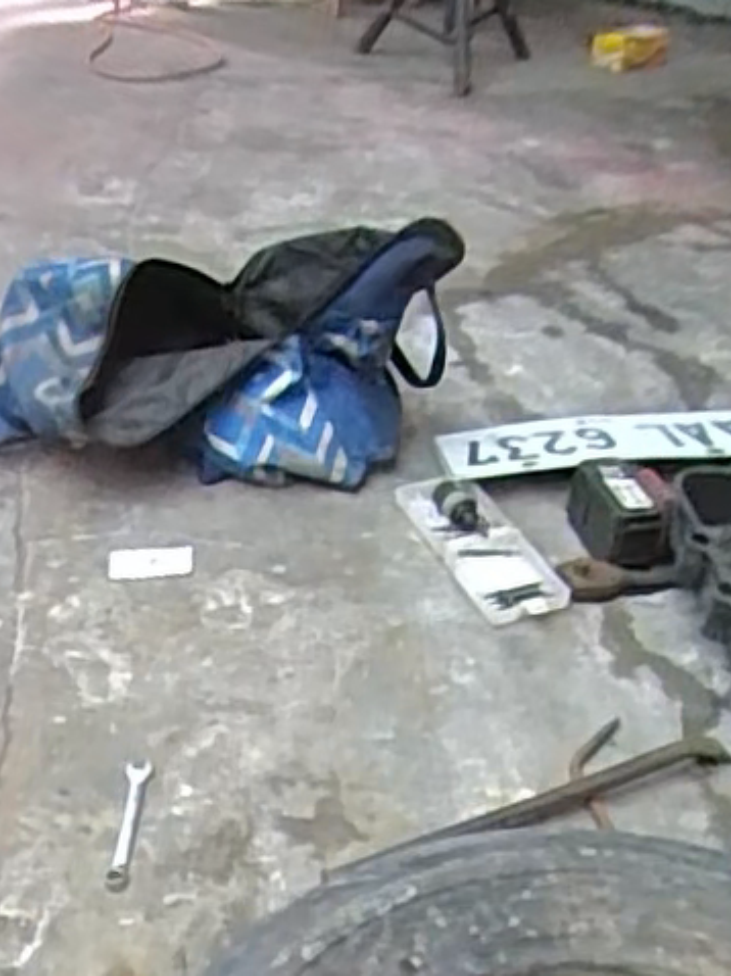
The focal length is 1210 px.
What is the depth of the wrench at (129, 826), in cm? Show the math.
Edge pixels: (140, 762), (118, 891)
Real size parallel to the image plane ≈ 10.2 cm
Apparent size = √((140 − 118)² + (891 − 762)²) = 131 px
Depth = focal length × real size / apparent size = 1210 × 10.2 / 131 = 94.2 cm
